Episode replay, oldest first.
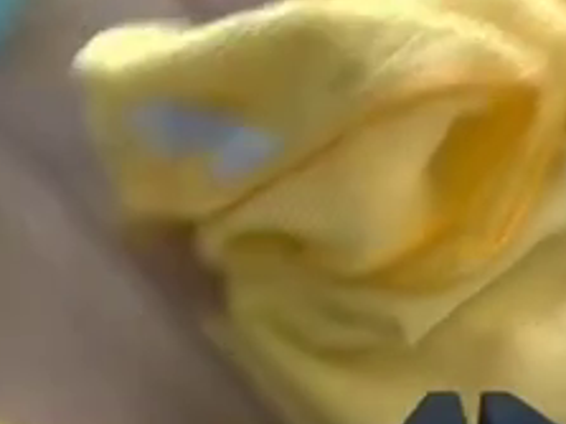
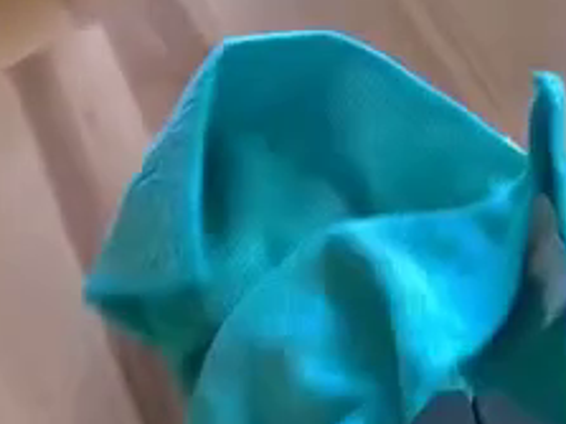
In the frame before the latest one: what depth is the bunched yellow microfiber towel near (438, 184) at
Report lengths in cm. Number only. 22.6
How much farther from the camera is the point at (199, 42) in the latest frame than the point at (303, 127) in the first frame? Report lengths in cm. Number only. 15.4
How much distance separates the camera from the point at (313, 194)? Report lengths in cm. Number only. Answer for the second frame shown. 26.8
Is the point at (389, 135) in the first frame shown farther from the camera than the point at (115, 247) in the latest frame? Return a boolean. False
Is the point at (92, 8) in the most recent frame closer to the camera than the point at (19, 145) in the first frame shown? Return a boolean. False
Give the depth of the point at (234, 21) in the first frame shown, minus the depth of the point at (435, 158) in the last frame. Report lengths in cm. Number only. -5.9
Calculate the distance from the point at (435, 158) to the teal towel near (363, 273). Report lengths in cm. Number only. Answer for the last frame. 5.2
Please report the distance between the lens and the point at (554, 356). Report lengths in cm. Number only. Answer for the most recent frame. 21.9
